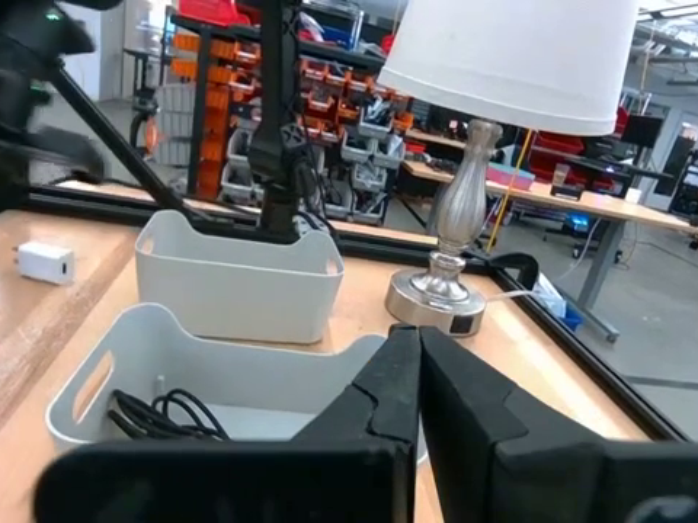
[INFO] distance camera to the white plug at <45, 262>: 0.48 meters
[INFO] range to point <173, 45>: 2.53 meters
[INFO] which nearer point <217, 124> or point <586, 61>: Point <586, 61>
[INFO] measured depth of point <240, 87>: 2.35 meters
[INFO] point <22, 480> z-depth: 0.28 meters
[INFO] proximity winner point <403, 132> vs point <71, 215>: Point <71, 215>
